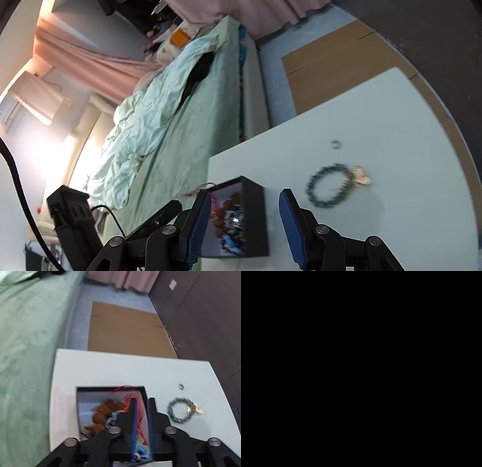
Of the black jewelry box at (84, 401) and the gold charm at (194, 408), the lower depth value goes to the black jewelry box.
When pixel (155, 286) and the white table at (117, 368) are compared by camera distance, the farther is pixel (155, 286).
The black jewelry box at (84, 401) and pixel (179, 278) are 134.1 centimetres apart.
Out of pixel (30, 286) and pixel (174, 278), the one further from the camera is pixel (174, 278).
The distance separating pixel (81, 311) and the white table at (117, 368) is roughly 98.6 centimetres.
